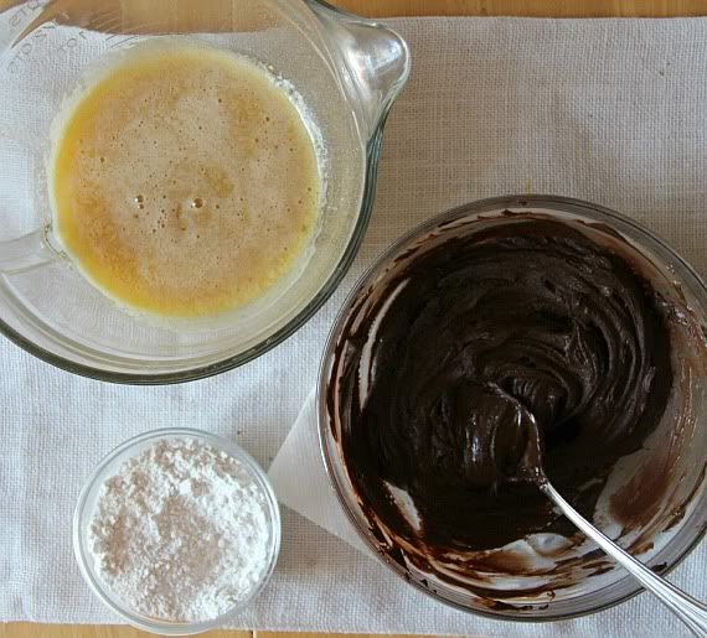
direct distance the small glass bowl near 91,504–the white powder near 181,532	4.5 cm
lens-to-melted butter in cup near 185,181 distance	61.1 cm
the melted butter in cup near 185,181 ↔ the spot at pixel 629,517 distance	25.0 cm
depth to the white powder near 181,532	65.2 cm
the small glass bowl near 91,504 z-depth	65.7 cm
